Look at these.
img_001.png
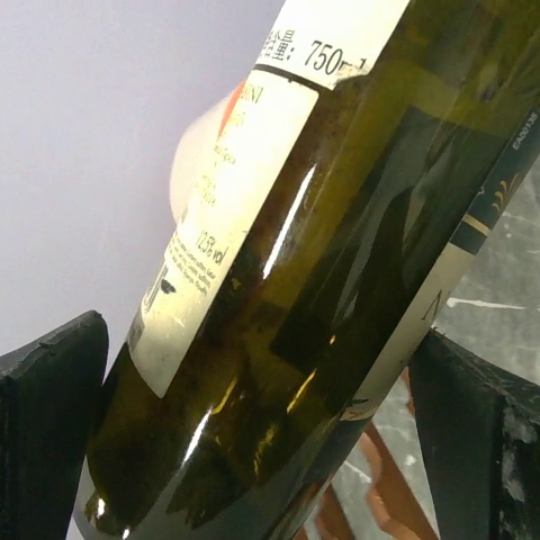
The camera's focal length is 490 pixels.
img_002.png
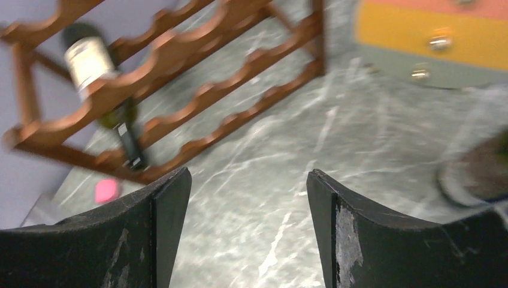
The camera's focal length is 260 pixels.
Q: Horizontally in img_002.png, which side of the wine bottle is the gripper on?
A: right
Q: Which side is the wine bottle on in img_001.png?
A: right
